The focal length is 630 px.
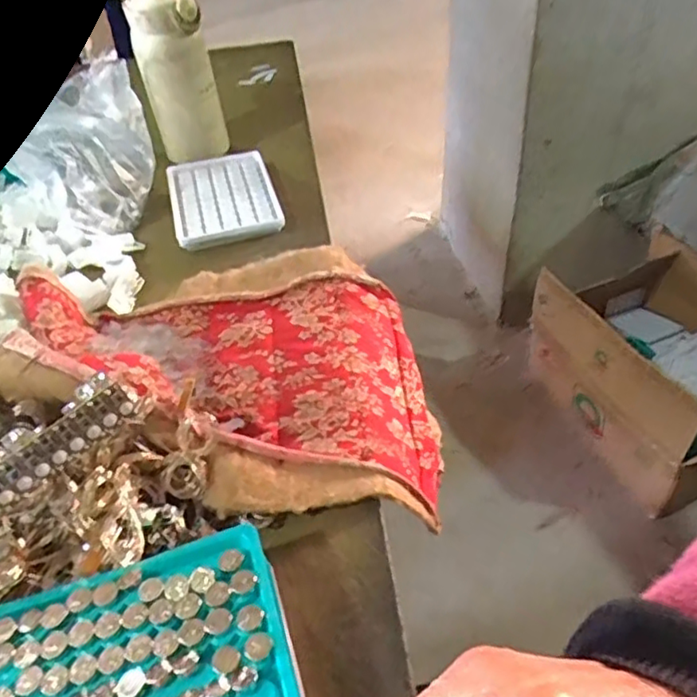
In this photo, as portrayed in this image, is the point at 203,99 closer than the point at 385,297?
No

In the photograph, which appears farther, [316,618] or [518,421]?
[518,421]

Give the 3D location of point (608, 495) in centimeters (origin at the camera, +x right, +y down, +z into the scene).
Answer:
(46.5, 26.1, 111.8)

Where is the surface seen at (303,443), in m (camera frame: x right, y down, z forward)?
(-0.028, 0.059, 0.398)

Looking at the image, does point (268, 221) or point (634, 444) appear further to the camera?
point (634, 444)

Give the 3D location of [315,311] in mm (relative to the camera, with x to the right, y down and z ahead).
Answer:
(-26, -29, 487)

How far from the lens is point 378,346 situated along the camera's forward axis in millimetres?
475

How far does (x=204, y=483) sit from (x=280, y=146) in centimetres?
44.7

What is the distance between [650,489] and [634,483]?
0.089 ft

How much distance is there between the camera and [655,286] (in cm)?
123.0

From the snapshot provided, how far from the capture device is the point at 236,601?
0.291 meters

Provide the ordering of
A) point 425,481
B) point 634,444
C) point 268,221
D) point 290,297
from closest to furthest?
point 425,481
point 290,297
point 268,221
point 634,444

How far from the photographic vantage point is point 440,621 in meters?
0.905

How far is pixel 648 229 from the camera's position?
129.9 centimetres

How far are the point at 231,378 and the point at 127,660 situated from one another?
0.668 feet

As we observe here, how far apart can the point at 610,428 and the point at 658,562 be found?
23.1cm

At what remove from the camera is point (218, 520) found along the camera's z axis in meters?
0.357

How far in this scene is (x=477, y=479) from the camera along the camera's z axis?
1.159 metres

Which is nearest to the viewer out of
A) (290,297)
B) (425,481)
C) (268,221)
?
(425,481)

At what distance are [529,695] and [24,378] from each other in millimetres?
320

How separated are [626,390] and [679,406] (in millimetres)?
82

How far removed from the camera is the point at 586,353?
1120 mm

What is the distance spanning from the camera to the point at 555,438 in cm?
121.8
